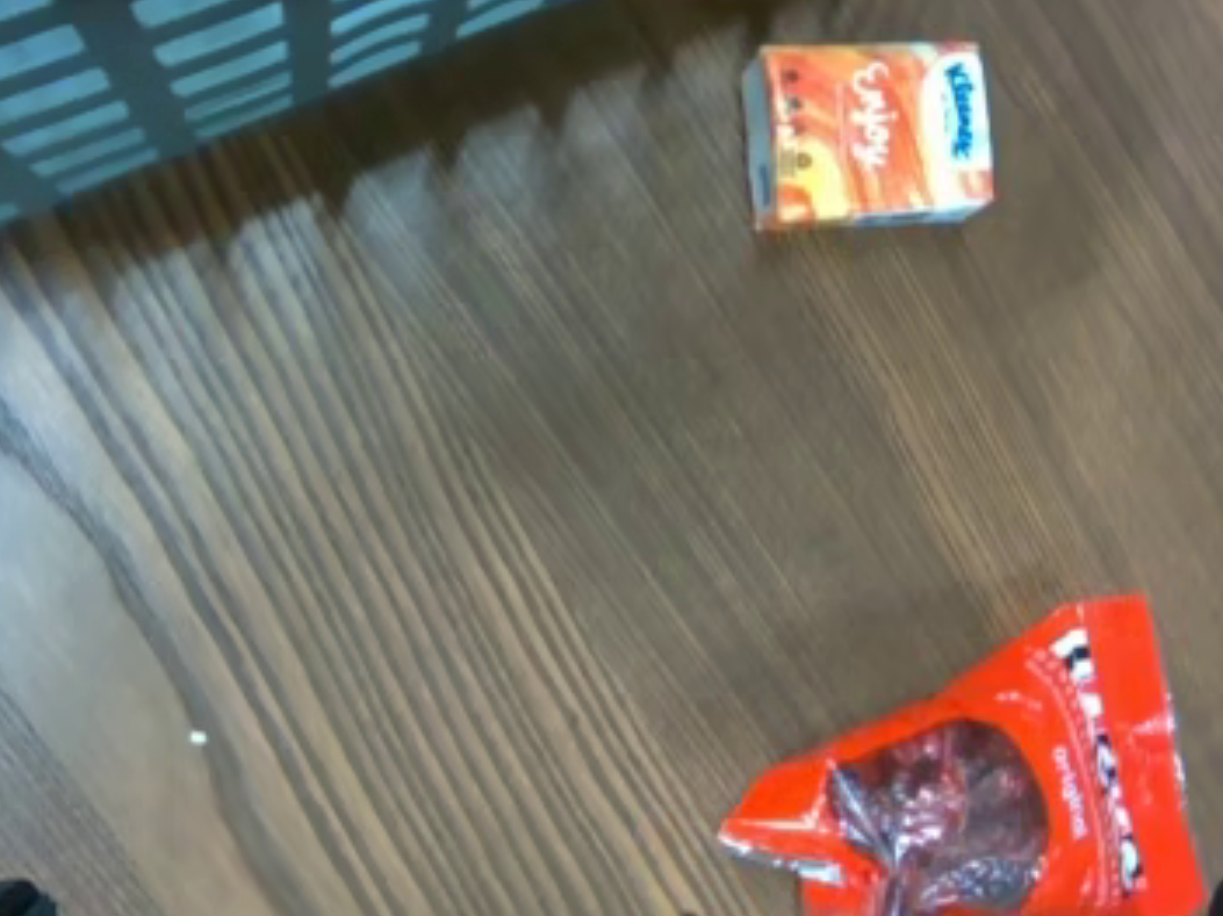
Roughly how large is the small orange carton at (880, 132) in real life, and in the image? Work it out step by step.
Actual span ~ 7.6 cm
Edge pixels: (749, 138), (986, 128)
Apparent span = sqrt((986 - 749)**2 + (138 - 128)**2) = 237 px
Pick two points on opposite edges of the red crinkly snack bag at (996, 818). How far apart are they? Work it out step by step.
Actual span ~ 13.7 cm
Edge pixels: (805, 905), (1174, 739)
Apparent span = sqrt((1174 - 805)**2 + (905 - 739)**2) = 405 px
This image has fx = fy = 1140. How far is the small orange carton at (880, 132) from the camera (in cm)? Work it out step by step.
Depth = focal length * actual span / apparent span = 1140 * 7.6 / 237 = 36.6 cm
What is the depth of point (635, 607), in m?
0.363
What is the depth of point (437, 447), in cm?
35.0
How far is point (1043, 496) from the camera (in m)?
0.392
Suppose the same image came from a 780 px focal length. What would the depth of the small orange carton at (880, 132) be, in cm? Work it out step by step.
Depth = focal length * actual span / apparent span = 780 * 7.6 / 237 = 25.0 cm
